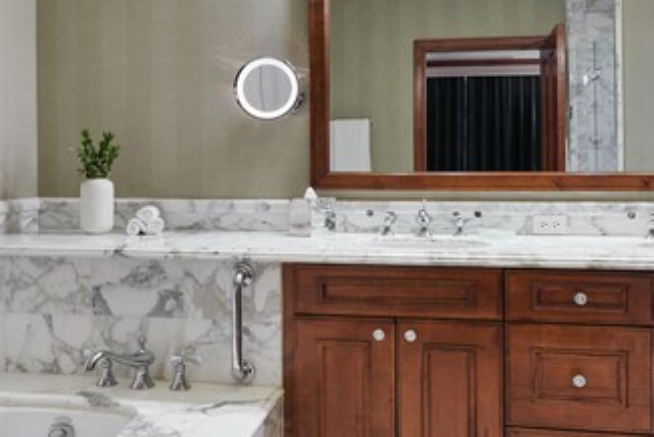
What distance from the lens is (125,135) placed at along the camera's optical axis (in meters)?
2.98

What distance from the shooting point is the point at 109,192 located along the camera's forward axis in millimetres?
2778

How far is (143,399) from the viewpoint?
7.20 feet

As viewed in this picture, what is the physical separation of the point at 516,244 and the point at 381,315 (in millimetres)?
545

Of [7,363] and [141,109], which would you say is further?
[141,109]

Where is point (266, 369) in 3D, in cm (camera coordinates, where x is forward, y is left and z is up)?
(233, 19, -46)

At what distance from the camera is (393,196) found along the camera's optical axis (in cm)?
285

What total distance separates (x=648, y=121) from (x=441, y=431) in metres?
1.32

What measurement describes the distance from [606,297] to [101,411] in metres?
1.44

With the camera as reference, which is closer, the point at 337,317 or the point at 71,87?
the point at 337,317

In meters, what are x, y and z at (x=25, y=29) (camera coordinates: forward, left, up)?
(2.93, 1.20, 0.75)

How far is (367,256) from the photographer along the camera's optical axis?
224cm

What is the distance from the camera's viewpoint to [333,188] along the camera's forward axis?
2872mm

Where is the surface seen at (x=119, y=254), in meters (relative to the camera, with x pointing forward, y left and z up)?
(2.31, 0.64, -0.11)

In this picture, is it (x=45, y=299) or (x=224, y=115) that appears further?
(x=224, y=115)

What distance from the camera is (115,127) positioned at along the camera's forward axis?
2979 millimetres

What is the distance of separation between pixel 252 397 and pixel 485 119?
128 centimetres

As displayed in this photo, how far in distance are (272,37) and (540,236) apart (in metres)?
1.23

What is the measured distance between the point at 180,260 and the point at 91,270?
303 millimetres

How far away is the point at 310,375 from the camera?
2.31m

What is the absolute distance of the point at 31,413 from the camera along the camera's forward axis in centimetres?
212
